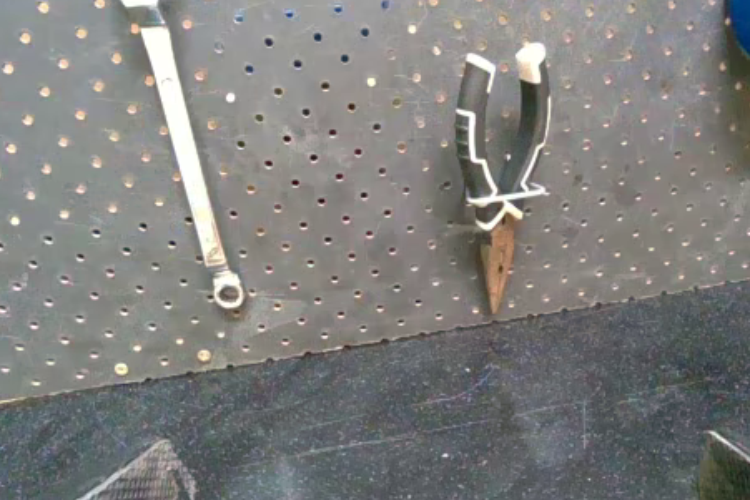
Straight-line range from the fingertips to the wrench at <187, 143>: 0.255 m.
